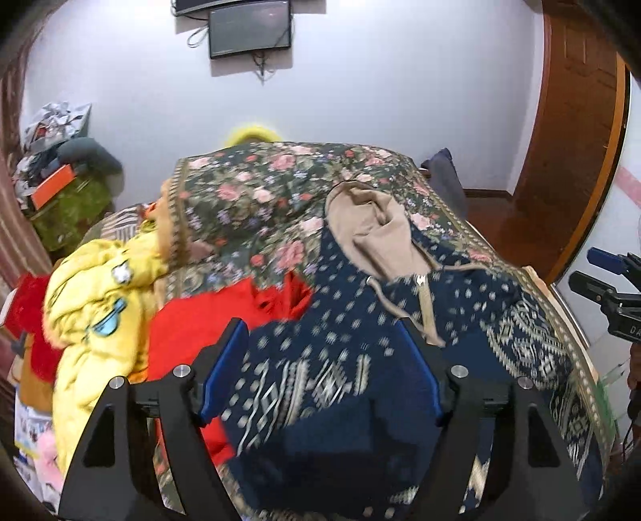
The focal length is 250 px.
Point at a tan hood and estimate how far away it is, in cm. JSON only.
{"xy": [372, 232], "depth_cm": 36.3}
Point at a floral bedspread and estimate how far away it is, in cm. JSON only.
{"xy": [256, 188], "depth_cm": 49.6}
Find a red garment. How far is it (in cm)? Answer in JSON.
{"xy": [208, 317], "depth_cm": 32.6}
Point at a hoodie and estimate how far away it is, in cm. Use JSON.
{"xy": [344, 361], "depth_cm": 23.7}
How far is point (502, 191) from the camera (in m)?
1.750
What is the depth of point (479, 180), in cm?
164.7
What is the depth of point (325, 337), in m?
0.265
